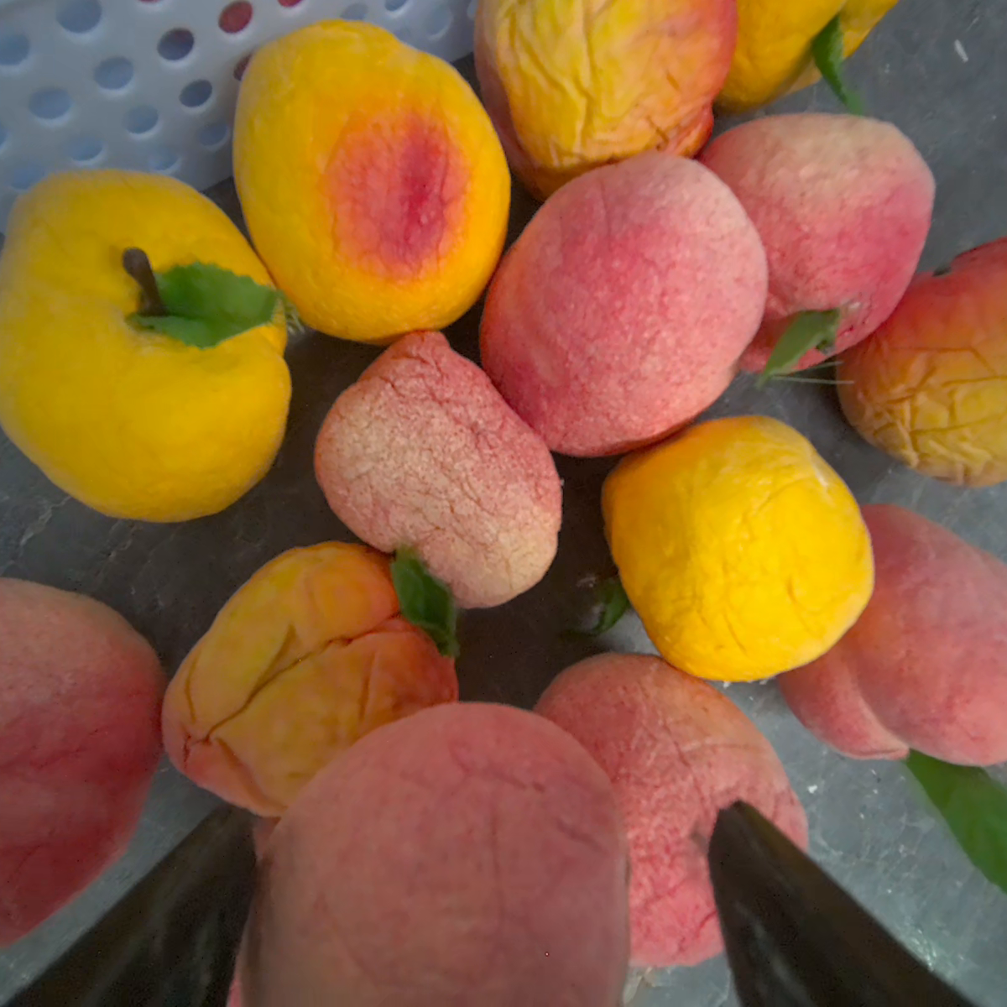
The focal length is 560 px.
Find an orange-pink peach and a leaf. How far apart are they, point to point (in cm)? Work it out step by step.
Orange-pink peach: pixel (940, 676), depth ≈ 14.0 cm
Leaf: pixel (996, 823), depth ≈ 13.9 cm
Difference in the image plane ≈ 3.6 cm
Depth difference = 14.0 - 13.9 = 0.1 cm
Total distance = √(difference in the image plane² + depth difference²) = √(3.6² + 0.1²) = 3.6 cm
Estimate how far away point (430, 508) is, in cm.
12.9
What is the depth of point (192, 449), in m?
0.12
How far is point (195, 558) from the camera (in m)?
0.17
